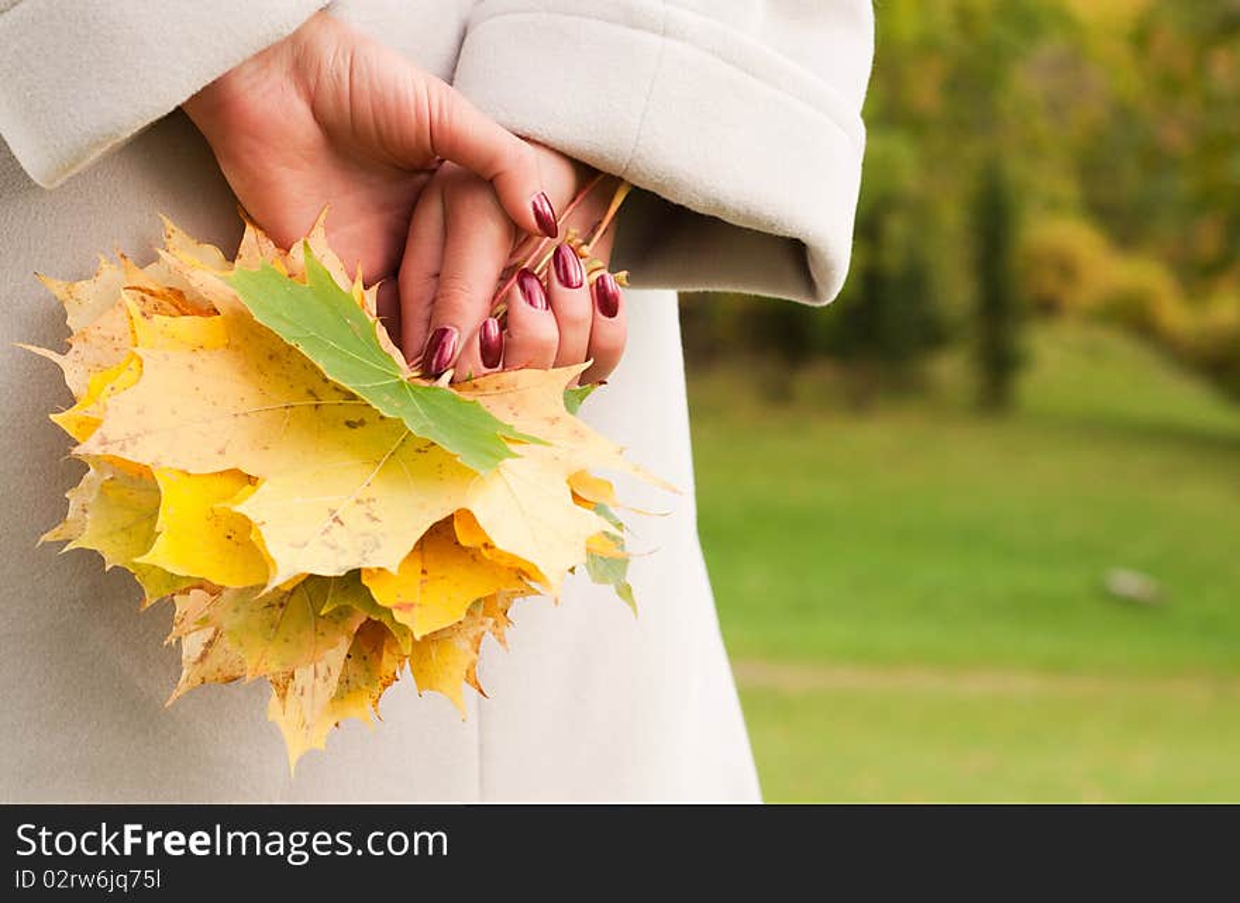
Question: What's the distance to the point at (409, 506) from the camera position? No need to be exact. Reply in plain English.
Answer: The depth is 908 mm.

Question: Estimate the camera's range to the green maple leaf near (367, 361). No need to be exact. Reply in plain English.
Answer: Close to 916 mm.

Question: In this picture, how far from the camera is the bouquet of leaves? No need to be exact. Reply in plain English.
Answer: 909 mm from the camera.

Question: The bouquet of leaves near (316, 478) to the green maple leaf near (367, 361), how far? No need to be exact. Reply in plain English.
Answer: That's roughly 49 mm.

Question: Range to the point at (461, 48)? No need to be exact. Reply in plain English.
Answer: It's about 1081 mm away.

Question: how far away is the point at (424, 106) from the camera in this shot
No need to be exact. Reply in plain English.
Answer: Depth: 986 mm.

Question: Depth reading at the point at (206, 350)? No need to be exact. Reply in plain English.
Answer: Depth: 930 mm.

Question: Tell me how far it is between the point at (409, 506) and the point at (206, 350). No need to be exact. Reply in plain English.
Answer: Close to 104 mm.

